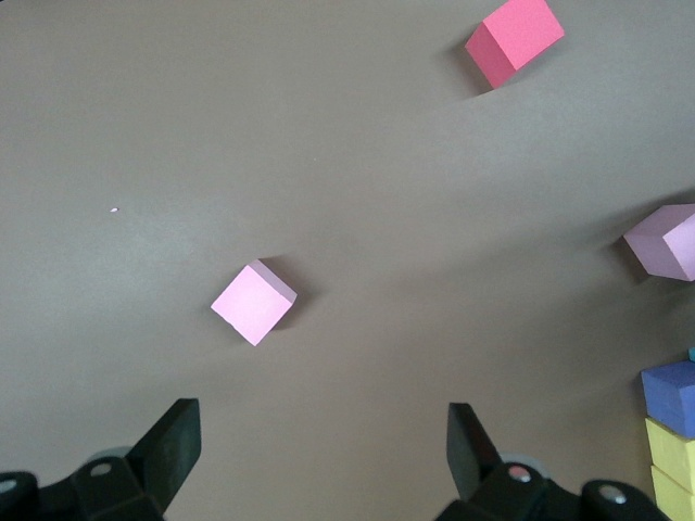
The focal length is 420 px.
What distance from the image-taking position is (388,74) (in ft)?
1.543

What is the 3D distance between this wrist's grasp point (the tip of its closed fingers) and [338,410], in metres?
0.364

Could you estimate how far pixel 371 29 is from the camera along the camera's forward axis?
0.465 m

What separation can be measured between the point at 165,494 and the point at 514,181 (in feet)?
1.534

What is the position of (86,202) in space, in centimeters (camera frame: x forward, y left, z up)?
(47.5, 30.1, 7.2)

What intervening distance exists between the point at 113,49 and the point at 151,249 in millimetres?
223

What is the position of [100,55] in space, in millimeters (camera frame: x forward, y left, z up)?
(460, 276, 231)

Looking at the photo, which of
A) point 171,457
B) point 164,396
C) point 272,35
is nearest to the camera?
point 171,457

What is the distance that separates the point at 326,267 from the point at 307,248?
31 millimetres

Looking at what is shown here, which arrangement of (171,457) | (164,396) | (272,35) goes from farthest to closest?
(164,396) > (272,35) > (171,457)

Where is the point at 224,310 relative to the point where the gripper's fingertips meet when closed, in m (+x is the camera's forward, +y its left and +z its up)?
(0.268, 0.120, 0.015)

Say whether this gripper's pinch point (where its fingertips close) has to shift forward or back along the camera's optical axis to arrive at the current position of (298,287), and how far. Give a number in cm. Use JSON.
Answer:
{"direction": "forward", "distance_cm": 32.8}

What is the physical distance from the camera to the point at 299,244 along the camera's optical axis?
0.487 meters

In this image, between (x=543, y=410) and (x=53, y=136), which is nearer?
(x=53, y=136)

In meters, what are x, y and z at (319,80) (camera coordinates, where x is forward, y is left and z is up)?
(0.469, 0.035, 0.206)

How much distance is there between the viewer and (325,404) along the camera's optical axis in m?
0.508

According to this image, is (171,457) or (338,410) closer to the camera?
(171,457)

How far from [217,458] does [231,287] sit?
233 millimetres

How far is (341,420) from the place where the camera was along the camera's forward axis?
0.511 m

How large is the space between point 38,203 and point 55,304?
4.61 inches

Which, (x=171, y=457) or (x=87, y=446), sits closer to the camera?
(x=171, y=457)

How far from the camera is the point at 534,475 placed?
4.04 inches

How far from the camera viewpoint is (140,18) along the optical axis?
45.7 cm

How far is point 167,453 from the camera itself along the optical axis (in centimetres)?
12.5

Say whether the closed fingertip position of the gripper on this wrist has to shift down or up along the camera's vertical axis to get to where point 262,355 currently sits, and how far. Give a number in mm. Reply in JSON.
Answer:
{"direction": "down", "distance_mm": 45}

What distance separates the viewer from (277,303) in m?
0.433

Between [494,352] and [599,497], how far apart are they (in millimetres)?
432
